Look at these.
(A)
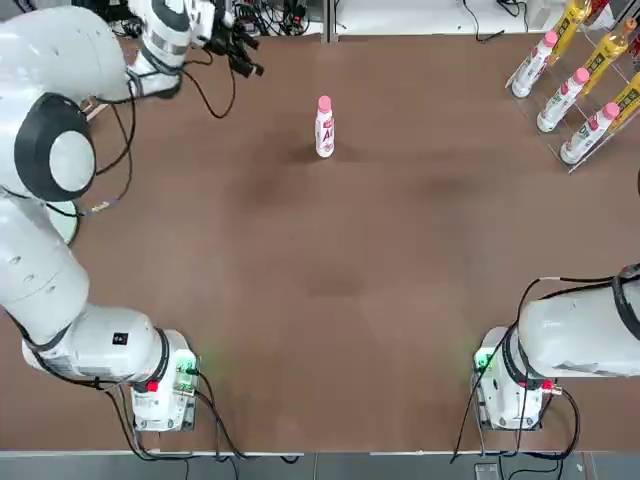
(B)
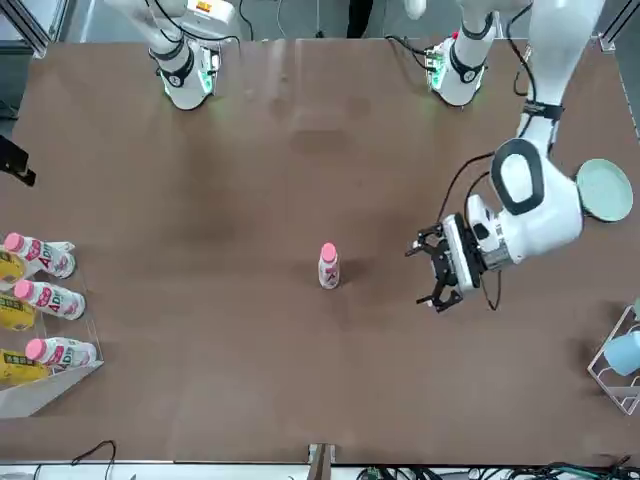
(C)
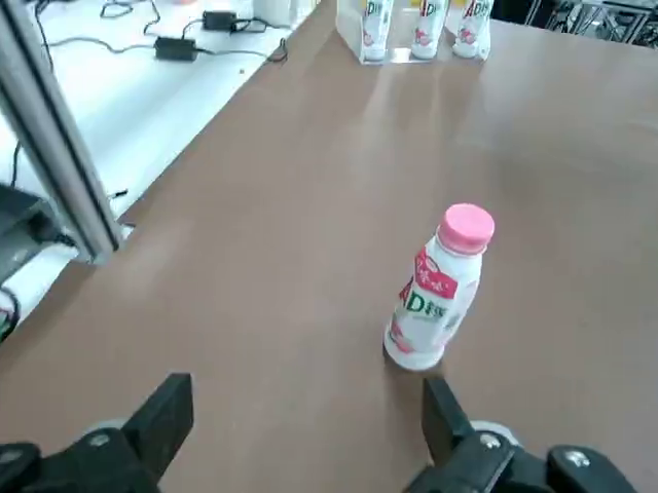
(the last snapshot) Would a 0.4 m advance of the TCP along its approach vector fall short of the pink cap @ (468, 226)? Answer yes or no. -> no
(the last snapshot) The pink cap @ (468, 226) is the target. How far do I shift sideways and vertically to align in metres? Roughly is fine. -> 0.11 to the right and 0.05 up
